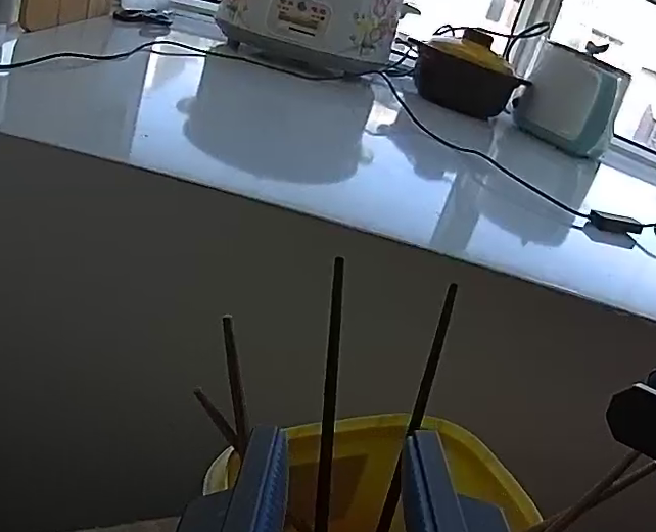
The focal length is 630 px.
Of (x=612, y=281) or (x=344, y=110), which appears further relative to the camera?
(x=344, y=110)

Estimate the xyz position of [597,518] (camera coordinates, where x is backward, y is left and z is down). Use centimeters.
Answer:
(-47.2, -22.9, 21.3)

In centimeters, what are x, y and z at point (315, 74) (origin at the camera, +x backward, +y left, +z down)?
(-81.3, 1.7, -25.5)

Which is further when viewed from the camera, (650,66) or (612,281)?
(650,66)

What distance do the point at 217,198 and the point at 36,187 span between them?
11.9 centimetres

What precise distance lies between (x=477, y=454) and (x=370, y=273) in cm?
13.6

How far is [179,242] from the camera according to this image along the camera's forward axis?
0.382 metres

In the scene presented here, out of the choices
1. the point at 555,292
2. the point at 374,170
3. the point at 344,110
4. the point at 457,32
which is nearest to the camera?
the point at 555,292

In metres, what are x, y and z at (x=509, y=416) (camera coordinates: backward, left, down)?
(-0.429, -0.129, 0.107)

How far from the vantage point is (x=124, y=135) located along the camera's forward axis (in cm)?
40.7

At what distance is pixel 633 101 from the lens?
1084mm

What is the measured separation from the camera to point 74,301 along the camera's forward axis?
40.0cm

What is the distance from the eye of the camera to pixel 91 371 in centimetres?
42.1

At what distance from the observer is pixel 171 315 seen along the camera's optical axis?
0.402 meters

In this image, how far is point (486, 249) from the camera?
0.411 meters

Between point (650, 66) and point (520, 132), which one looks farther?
point (650, 66)

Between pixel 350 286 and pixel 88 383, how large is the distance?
0.664 ft

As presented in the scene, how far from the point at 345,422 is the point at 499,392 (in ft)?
0.561

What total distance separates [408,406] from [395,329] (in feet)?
0.205

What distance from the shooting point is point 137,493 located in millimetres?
467

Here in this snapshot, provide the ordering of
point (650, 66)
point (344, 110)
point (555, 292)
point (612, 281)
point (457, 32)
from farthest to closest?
1. point (650, 66)
2. point (457, 32)
3. point (344, 110)
4. point (612, 281)
5. point (555, 292)

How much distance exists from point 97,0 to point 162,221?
1.906 feet

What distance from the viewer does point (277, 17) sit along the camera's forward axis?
0.757m
